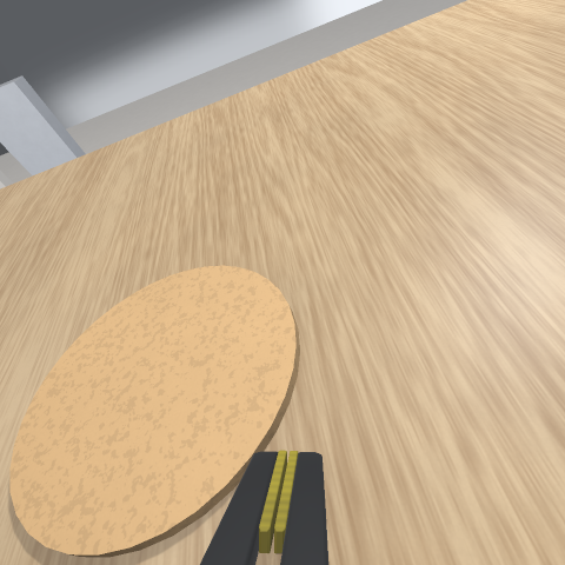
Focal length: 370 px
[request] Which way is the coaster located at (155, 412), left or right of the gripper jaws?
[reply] left
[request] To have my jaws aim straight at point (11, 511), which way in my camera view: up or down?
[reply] down
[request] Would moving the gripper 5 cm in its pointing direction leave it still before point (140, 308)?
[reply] yes
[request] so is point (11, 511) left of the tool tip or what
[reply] yes
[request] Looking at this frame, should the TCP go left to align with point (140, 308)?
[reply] yes
